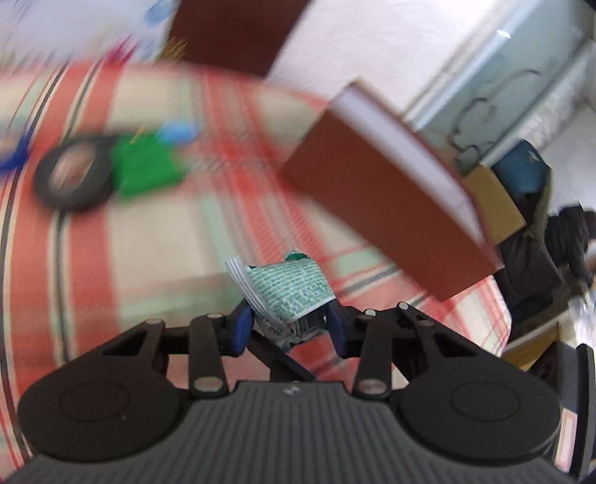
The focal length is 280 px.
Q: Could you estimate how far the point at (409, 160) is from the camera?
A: 40.8 cm
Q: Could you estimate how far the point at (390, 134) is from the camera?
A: 39.2 cm
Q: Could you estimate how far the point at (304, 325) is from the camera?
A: 13.8 cm
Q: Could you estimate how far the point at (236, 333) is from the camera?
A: 10.1 cm
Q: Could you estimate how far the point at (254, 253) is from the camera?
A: 23.2 cm
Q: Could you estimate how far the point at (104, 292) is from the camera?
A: 15.0 cm
